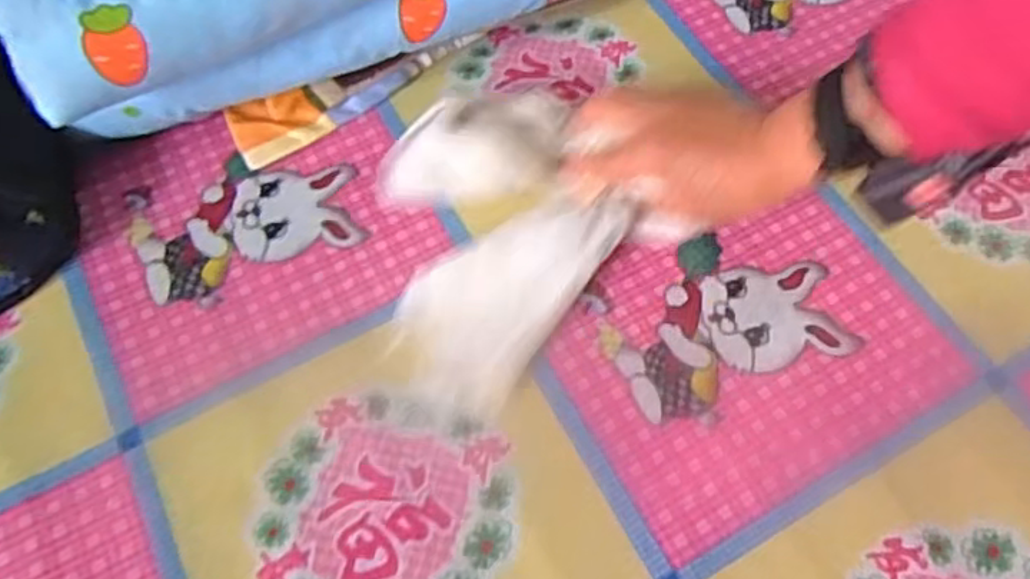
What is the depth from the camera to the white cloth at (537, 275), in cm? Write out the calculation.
Edges: (423, 398), (633, 203)
Real span parallel to the image plane ≈ 17.5 cm
Apparent span = √((633 - 423)² + (398 - 203)²) = 287 px
Focal length ≈ 850 px
Depth = focal length × real span / apparent span = 850 × 17.5 / 287 = 51.8 cm
